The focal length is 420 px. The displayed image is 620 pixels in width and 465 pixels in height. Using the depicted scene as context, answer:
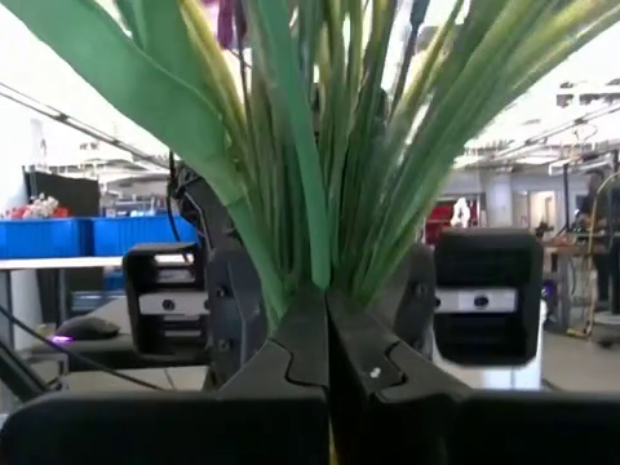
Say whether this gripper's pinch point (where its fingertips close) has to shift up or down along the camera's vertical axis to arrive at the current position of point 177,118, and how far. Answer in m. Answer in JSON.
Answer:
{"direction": "up", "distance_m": 0.049}

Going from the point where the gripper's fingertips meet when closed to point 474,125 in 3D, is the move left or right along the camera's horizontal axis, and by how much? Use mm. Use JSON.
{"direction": "right", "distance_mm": 40}

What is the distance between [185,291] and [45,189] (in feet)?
12.816

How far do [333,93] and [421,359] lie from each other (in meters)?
0.075

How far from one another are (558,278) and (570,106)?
1.707 m

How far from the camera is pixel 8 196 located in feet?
11.434

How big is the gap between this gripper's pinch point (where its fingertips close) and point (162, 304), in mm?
120

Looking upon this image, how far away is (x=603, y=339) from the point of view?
344.0 cm

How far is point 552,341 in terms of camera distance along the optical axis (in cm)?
361.5

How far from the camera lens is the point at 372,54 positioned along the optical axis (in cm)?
11.3

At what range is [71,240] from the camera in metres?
1.991

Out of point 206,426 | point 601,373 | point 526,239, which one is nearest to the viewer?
point 206,426

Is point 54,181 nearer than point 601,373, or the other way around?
point 601,373

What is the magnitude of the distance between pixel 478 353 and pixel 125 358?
716mm

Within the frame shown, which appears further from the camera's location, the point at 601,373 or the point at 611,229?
the point at 611,229

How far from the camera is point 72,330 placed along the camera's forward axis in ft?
2.531

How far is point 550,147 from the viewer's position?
4202mm

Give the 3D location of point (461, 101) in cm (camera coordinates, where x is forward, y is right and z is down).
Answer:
(11.1, 3.9, -3.4)

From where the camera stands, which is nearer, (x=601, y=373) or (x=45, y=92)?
(x=601, y=373)

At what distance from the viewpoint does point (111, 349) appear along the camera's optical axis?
742mm

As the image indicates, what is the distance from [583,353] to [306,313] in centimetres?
395.2

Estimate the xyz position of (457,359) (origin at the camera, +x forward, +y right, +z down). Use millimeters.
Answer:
(193, 66, 58)

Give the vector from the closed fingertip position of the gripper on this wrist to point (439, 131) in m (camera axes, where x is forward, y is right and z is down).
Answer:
(0.005, 0.031, -0.046)

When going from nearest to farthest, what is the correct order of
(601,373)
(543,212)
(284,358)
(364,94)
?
(284,358) < (364,94) < (601,373) < (543,212)

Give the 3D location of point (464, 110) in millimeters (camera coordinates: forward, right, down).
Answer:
(112, 40, -32)

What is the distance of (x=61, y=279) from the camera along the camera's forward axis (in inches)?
104.31

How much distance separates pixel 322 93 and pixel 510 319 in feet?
0.455
